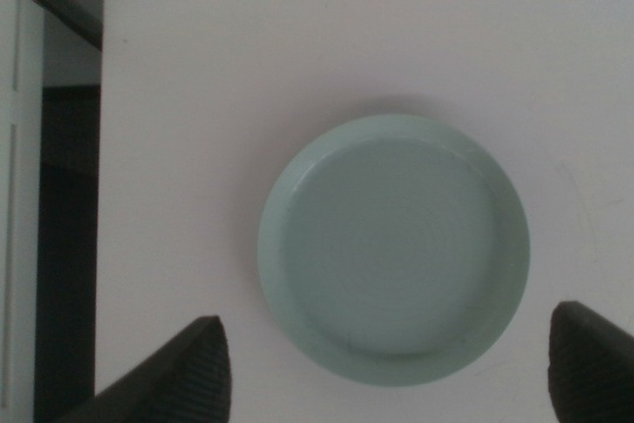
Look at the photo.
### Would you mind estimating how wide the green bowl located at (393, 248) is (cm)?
Close to 19 cm.

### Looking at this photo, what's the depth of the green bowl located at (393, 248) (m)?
That's 0.38 m.

